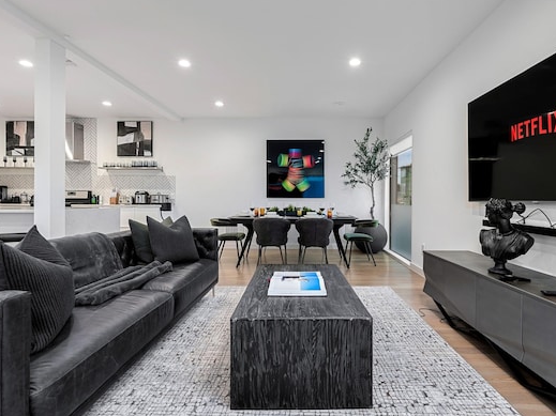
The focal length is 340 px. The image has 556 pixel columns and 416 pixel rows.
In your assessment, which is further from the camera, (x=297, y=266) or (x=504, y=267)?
(x=297, y=266)

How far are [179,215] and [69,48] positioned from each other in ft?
13.1

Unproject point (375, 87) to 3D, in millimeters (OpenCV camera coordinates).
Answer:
(1513, -1871, 5092)

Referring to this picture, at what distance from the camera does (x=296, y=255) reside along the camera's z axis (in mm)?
6342

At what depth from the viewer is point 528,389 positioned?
6.04 feet

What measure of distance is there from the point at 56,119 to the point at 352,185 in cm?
516

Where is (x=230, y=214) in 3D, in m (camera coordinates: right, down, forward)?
(-1.00, 0.14, 7.32)

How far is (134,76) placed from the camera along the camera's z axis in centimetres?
486

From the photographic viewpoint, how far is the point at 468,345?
7.96ft

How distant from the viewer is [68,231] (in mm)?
4085

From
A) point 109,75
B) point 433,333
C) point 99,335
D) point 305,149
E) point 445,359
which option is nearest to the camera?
point 99,335

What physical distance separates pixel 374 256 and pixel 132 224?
4.43 m

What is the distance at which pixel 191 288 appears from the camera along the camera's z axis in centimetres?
281

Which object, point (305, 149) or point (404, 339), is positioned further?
point (305, 149)

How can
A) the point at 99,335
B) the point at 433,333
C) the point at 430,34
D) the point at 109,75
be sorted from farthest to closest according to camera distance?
the point at 109,75 → the point at 430,34 → the point at 433,333 → the point at 99,335

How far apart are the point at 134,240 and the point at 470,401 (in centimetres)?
290

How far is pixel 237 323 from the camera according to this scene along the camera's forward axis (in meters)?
1.67

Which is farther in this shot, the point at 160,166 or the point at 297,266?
the point at 160,166

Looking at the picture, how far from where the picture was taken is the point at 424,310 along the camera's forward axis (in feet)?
10.5

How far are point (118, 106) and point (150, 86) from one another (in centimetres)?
154

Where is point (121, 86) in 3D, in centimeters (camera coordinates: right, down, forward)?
(-227, -178, 501)

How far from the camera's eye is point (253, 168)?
722 centimetres

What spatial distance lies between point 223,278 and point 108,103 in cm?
398
